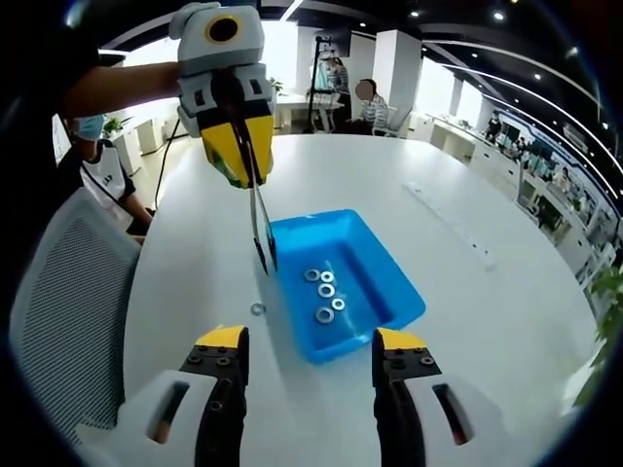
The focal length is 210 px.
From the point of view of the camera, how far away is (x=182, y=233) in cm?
29.1

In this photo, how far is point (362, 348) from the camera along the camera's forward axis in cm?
18.7

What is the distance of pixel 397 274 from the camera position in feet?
0.66

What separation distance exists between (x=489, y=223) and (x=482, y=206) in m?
0.09

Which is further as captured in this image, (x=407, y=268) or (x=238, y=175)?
(x=407, y=268)

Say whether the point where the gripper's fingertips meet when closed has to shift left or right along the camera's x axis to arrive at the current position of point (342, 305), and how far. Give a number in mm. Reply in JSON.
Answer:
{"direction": "right", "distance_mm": 29}

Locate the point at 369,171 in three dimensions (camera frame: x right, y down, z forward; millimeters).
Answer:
(148, -174, 505)

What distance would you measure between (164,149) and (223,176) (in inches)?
152.74

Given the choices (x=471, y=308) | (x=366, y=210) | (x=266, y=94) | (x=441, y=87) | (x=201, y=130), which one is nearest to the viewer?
(x=201, y=130)

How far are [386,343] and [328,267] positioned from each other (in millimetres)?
179

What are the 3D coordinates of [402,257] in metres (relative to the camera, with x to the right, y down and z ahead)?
(0.134, 0.029, 0.288)

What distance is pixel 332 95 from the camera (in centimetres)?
178.1

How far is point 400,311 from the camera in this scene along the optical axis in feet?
0.64

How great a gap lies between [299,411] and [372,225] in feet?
0.96

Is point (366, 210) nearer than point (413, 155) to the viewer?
Yes

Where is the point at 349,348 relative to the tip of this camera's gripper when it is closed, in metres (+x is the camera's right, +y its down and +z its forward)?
(0.024, 0.024, 0.015)

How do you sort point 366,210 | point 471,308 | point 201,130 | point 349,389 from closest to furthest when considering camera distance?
point 201,130 → point 349,389 → point 471,308 → point 366,210

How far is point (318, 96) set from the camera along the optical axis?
1.82 metres

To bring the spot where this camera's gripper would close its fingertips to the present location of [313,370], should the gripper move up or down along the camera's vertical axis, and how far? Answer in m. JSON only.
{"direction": "down", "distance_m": 0.065}

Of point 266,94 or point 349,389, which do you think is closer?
point 266,94

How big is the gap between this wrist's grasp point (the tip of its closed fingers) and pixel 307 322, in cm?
8.5

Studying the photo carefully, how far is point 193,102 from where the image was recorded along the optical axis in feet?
0.35

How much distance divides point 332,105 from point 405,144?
1.48m

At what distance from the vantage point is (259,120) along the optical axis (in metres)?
0.12

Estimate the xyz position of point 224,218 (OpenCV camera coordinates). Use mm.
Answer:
(-151, -33, 327)

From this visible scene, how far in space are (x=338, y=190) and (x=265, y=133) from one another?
312 millimetres

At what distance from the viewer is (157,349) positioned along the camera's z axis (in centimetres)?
15.4
